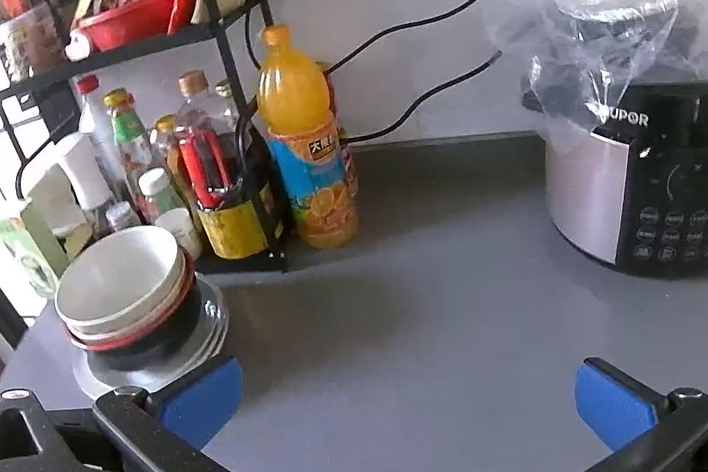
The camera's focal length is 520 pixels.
Q1. Dragging the plates at column 214, row 322 to the left in the image: away from the centre or toward the centre?
A1. away from the centre

Q2. Would turning the camera to the right make the rice cooker drift toward the edge of the frame?
A2. no

Q3. To push the rice cooker toward the orange drink bottle at column 305, row 150, should I put my hand on the left or right side of the rice cooker, as seen from the camera?
A3. right

